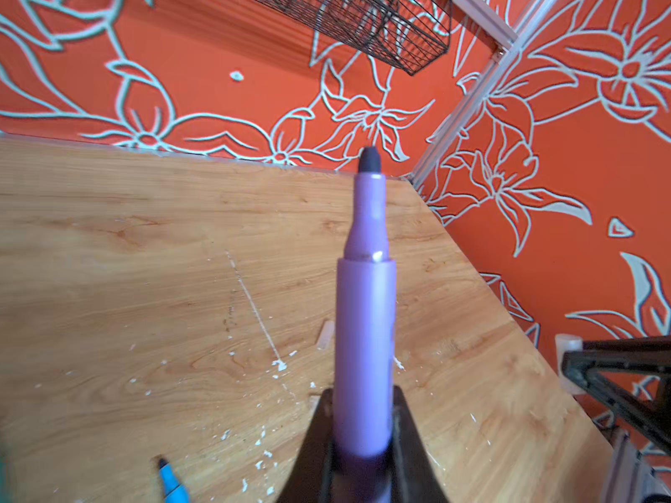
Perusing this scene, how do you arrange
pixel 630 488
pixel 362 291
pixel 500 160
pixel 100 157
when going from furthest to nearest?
1. pixel 500 160
2. pixel 630 488
3. pixel 100 157
4. pixel 362 291

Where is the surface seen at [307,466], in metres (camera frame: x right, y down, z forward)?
(-0.006, 0.047, 0.069)

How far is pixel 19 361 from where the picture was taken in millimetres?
263

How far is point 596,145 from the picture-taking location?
53.6cm

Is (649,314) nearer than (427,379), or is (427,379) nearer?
(427,379)

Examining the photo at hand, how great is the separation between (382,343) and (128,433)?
300mm

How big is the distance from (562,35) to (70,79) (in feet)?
2.907

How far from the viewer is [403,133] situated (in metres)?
0.730

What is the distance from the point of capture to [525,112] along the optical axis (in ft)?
2.080

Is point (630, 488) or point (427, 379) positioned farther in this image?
point (630, 488)

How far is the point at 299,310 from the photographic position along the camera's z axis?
1.331 ft

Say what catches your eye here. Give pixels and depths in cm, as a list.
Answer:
- purple pen (367,305): 6.4 cm

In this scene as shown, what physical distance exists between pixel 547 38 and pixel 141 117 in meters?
0.825

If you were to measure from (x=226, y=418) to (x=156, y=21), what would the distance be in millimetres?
463

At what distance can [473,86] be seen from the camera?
0.704 m

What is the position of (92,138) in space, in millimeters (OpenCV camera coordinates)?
(-366, -161, 449)

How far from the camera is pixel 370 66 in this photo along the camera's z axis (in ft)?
1.798

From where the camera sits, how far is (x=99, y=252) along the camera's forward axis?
344 mm
